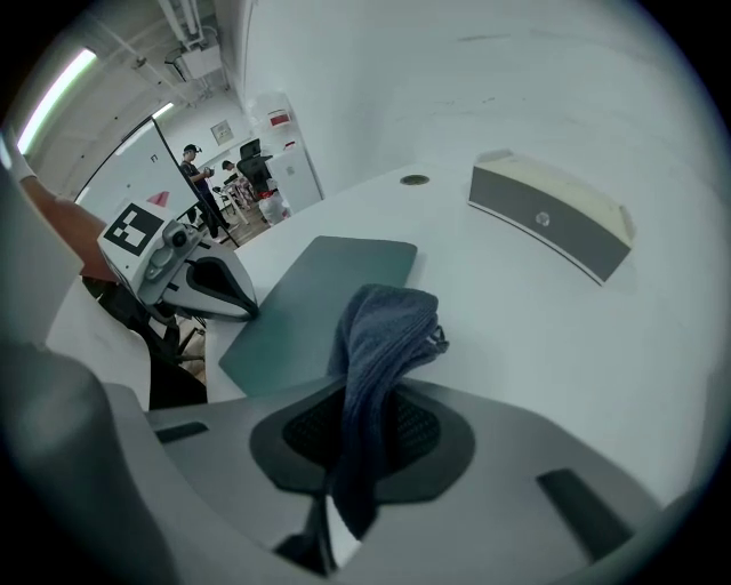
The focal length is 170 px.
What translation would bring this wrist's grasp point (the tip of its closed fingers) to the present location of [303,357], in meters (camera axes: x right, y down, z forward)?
(-0.047, 0.005, 0.033)

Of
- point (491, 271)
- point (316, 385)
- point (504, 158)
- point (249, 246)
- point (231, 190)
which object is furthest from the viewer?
point (231, 190)

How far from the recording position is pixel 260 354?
0.149 m

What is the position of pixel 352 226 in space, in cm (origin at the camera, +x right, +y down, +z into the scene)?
(-2.2, -10.3, 27.2)

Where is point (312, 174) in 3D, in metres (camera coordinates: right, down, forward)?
(-0.393, -0.851, 1.109)

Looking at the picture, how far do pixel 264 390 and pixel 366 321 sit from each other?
0.113 m

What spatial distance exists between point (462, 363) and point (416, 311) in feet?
0.211

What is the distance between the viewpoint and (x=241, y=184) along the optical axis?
1811 mm

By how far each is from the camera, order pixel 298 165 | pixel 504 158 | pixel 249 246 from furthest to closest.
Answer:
pixel 298 165, pixel 249 246, pixel 504 158

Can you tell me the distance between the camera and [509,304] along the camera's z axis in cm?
13.8

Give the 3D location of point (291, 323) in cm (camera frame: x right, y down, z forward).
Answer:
(-7.4, 3.4, 16.4)

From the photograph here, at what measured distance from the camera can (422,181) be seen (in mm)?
339

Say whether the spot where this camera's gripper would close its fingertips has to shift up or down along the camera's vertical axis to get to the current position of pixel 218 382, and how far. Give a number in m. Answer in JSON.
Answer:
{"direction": "down", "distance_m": 0.051}

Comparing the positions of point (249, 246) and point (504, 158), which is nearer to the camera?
point (504, 158)

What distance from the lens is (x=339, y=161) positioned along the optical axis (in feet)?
2.497

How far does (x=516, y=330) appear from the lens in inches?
4.83

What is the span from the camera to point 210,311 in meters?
0.143

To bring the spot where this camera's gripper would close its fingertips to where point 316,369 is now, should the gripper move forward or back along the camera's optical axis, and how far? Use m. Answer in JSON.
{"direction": "forward", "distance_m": 0.024}

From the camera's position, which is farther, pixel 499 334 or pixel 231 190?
pixel 231 190

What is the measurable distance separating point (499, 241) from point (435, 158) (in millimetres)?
336

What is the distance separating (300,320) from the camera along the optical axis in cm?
16.5

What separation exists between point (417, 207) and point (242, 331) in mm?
313

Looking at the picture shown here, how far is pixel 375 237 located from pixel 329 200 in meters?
0.201

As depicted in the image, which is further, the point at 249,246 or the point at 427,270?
the point at 249,246

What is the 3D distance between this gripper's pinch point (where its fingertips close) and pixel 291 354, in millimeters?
70

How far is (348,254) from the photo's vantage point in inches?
8.24

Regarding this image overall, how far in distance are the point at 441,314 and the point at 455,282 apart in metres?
0.042
